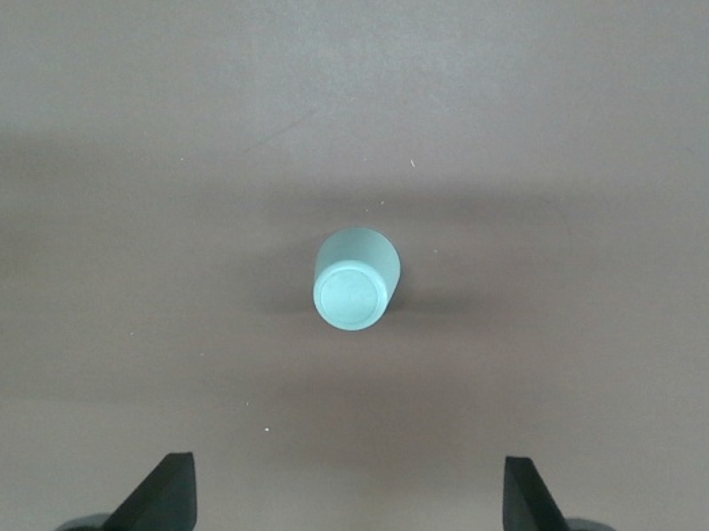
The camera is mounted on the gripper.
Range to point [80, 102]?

About 45.9 centimetres from the camera.

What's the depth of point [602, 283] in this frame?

Somewhere near 46.6 centimetres.

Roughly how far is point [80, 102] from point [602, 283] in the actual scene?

48.3 centimetres or so.

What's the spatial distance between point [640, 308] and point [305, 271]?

Somewhere around 31.3 centimetres.

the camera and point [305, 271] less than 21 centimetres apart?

no

